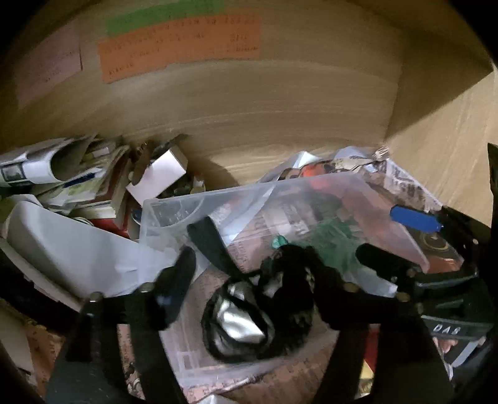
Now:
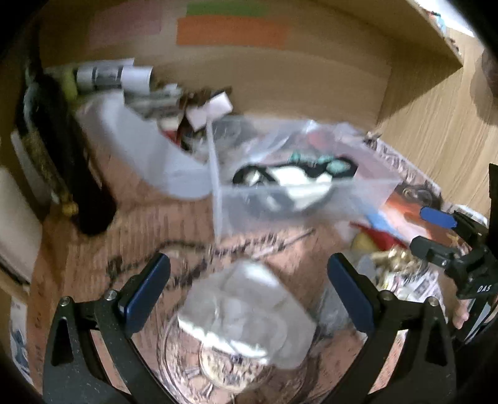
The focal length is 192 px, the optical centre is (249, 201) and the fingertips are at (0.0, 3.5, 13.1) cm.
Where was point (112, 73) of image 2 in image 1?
[16, 171]
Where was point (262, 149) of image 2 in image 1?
[238, 215]
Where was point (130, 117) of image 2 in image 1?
[54, 220]
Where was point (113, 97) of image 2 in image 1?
[29, 199]
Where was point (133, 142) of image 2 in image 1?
[67, 251]
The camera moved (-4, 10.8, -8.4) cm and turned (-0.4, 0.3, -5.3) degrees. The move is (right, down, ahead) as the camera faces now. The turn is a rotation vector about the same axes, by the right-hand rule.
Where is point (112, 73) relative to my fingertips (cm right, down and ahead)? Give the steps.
Same point in image 1: (16, 171)
Lens distortion: too large to triangulate
Estimated depth ≈ 14.9 cm
Right of the camera ≈ -16.8 cm
Down from the camera ≈ -15.7 cm
Offset = (right, down, depth) - fingertips = (-16.8, -15.7, 14.9) - (0.0, 3.5, 13.1) = (-16.8, -19.2, 1.8) cm
Is that point where the fingertips would close? no
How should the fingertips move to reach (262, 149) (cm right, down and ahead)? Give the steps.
Same point in image 1: (238, 215)
Lens distortion: small
Without the rotation = (238, 215) rotated by (0.4, -0.3, 5.3) degrees = (236, 213)
Parallax in y = 213 - 149 = 64 px
Pixels from centre = 213 - 201 = 12 px
Depth = (focal length · move down - pixels from centre · move ahead) / parallax = (192 · 10.8 - 12 · (-8.4)) / 64 = (2073.6 - (-100.8)) / 64 = 2174.4 / 64 = 34.0 cm
Right of the camera ≈ 2.4 cm
Down from the camera ≈ -9.5 cm
Offset = (right, down, depth) - fingertips = (2.4, -9.5, 34.0) - (0.0, 3.5, 13.1) = (2.4, -13.0, 20.9) cm
Is that point where the fingertips would close? no
